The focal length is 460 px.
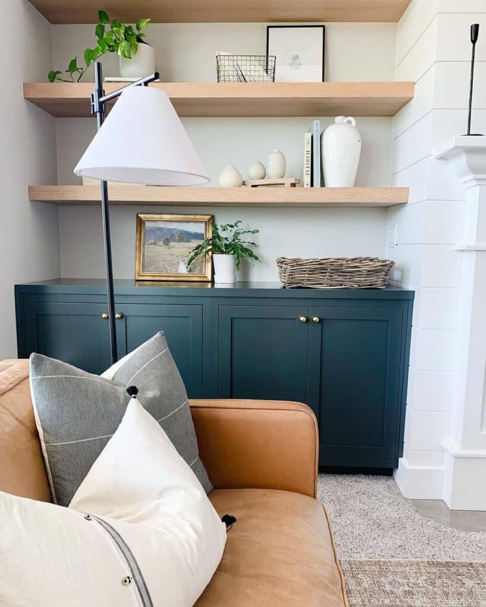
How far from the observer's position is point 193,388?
220 centimetres

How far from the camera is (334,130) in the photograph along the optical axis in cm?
218

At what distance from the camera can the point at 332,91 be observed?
2.09m

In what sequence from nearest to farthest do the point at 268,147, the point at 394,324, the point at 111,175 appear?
the point at 111,175
the point at 394,324
the point at 268,147

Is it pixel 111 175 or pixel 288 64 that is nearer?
pixel 111 175

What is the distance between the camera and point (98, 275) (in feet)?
8.58

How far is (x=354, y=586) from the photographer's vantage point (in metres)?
1.51

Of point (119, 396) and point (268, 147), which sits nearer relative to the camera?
point (119, 396)

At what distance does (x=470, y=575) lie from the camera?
1573 millimetres

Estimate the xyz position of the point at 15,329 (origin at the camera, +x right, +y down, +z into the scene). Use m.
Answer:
(-1.10, 0.13, 2.21)

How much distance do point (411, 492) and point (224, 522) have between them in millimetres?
1358

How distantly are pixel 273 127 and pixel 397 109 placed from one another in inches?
25.3

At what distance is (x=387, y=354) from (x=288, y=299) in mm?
534

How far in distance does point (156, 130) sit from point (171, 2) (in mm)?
1538

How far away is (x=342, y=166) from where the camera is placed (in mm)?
2199

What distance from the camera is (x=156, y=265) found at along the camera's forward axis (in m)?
2.51

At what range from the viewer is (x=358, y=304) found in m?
2.11

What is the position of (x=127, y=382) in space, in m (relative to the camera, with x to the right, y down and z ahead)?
(-0.28, 0.19, 1.10)

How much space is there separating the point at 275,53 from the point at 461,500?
2.29 metres

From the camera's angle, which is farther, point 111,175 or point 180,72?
point 180,72

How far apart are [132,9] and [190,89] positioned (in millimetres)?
560

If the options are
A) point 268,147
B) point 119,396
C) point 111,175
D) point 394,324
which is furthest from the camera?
point 268,147

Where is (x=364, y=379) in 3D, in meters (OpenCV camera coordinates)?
(0.58, 0.36, 2.17)
